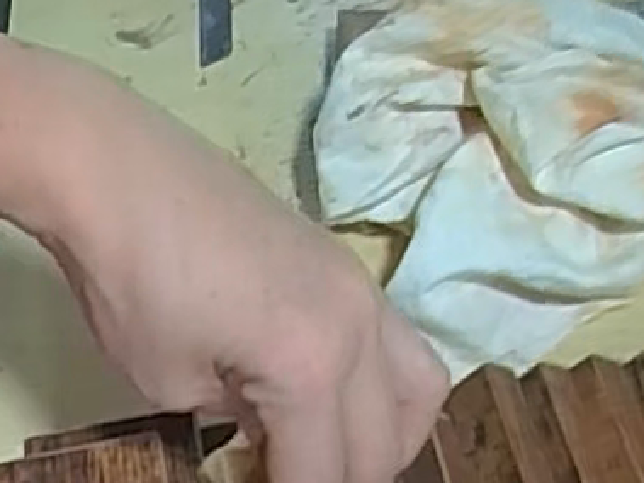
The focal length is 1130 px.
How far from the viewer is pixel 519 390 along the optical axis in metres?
0.416

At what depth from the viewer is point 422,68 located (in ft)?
1.658

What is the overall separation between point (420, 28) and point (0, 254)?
0.708 ft

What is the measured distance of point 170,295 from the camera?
29.9 centimetres

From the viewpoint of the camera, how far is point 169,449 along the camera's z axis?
1.263 ft

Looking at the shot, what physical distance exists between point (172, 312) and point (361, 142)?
21.4 centimetres

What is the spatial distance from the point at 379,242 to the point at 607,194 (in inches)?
4.17

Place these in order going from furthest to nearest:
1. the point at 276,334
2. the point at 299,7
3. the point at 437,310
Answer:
1. the point at 299,7
2. the point at 437,310
3. the point at 276,334

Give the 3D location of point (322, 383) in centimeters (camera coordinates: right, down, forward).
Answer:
(0.0, 3.7, 29.5)

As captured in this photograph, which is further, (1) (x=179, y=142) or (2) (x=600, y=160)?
(2) (x=600, y=160)

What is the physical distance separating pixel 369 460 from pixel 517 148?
18.7 centimetres

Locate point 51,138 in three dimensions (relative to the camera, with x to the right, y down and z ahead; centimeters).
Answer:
(-7.2, -2.7, 29.9)

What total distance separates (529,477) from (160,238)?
0.558ft

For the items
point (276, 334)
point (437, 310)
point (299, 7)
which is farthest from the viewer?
point (299, 7)

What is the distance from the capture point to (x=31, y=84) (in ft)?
1.007

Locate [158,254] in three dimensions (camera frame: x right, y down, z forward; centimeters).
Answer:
(-4.3, 0.3, 29.9)

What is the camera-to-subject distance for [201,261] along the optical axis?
29.9cm

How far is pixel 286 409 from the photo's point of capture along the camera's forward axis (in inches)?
11.85

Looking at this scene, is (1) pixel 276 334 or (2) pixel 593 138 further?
(2) pixel 593 138

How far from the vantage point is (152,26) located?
0.597 m

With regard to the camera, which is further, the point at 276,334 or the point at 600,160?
the point at 600,160

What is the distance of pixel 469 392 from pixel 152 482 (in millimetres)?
122

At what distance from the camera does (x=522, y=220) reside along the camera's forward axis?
0.477 m
